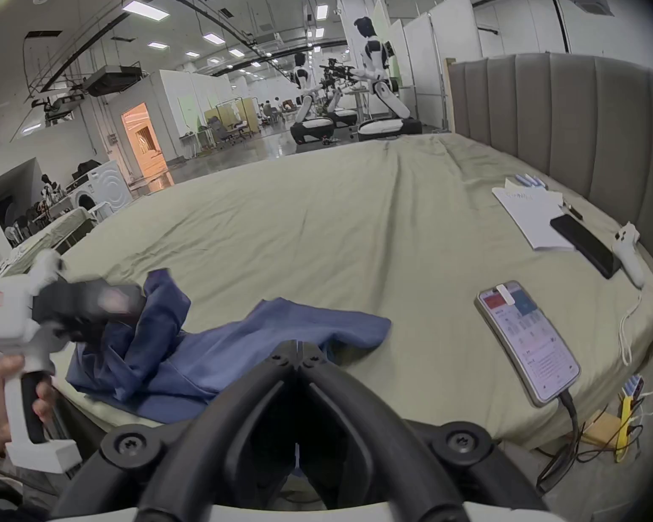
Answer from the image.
measured depth of the surface at (441, 252): 1.1 feet
distance between the surface at (226, 293) and the surface at (111, 81): 26.0 feet
more remote of the surface at (170, 74) and the surface at (241, 262): The surface at (170, 74)
depth to the surface at (111, 81): 11.0 feet
